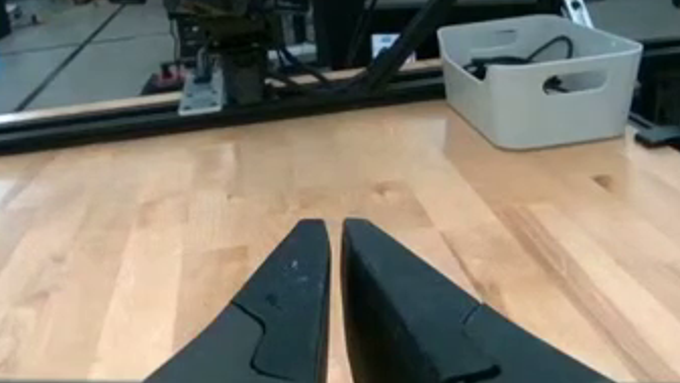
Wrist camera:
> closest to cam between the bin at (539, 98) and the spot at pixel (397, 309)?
the spot at pixel (397, 309)
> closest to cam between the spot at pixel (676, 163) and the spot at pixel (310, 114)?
the spot at pixel (676, 163)
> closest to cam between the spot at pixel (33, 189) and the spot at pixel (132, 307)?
the spot at pixel (132, 307)
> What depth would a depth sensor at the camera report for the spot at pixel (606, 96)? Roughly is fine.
0.59 m
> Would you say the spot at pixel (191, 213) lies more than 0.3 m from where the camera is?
yes
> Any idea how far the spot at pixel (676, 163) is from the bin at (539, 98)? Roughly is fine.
0.12 m
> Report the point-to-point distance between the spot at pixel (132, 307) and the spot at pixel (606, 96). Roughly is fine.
0.43 m
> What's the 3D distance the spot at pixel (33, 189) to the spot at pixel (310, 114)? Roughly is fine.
0.31 m
